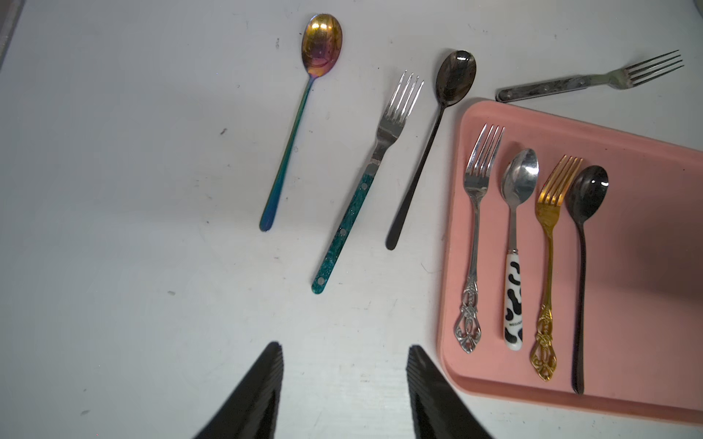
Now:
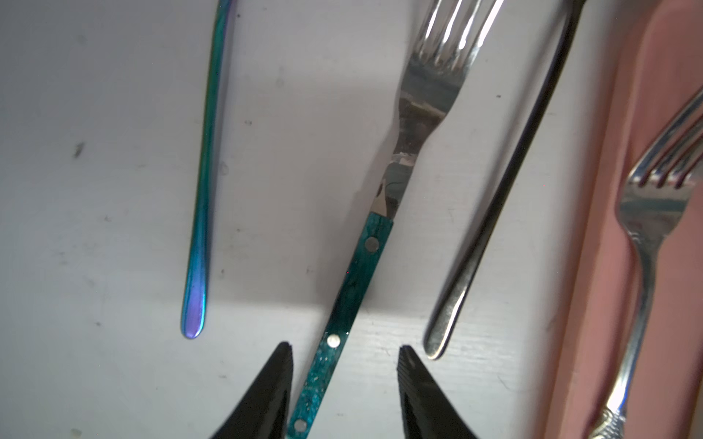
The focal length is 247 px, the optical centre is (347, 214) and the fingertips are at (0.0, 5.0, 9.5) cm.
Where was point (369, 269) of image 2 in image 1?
[362, 198]
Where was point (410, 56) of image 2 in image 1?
[382, 116]
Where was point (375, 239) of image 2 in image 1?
[366, 184]
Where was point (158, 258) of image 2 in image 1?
[253, 187]
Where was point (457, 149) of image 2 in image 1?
[401, 154]
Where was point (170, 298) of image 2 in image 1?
[255, 210]
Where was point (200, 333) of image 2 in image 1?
[268, 230]
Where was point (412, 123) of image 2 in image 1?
[383, 139]
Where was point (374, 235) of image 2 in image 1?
[365, 182]
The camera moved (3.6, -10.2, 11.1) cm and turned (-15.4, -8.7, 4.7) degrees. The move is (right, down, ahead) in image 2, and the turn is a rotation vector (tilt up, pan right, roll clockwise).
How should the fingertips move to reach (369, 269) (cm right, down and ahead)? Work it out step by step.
Same point in image 1: (362, 198)
Lens distortion: small
Without the rotation = (362, 198) rotated by (15.4, 8.7, -4.7) degrees = (398, 124)
Disparity in y = 124 - 269 = -145 px
Pixels from centre = 124 - 214 = -90 px
Depth = (focal length * move down - pixels from centre * move ahead) / disparity = (247 * (-10.2) - (-90) * 11.1) / (-145) = (-2519.4 - (-999)) / (-145) = -1520.4 / (-145) = 10.5 cm
Right of the camera = (x - centre x) * depth / focal length = (369 - 347) * 10.5 / 247 = 0.9 cm
Down from the camera = (y - centre y) * depth / focal length = (269 - 214) * 10.5 / 247 = 2.3 cm
From the fingertips = (right, down, depth) - fingertips = (0.9, 2.3, 10.5) - (0.0, 5.0, 9.5) = (0.9, -2.7, 1.0) cm
Would closing now pinch that exact spot? no
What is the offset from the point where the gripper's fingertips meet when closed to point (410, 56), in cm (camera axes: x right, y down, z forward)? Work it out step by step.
Same point in image 1: (382, 116)
Lens distortion: small, but non-square pixels can throw off triangulation
Depth by eye ~ 10.6 cm
Right of the camera ~ 2.7 cm
Down from the camera ~ -6.4 cm
From the fingertips = (right, down, depth) - fingertips = (2.7, -6.4, 10.6) - (0.0, 5.0, 9.5) = (2.7, -11.4, 1.1) cm
Would closing now pinch that exact spot? no
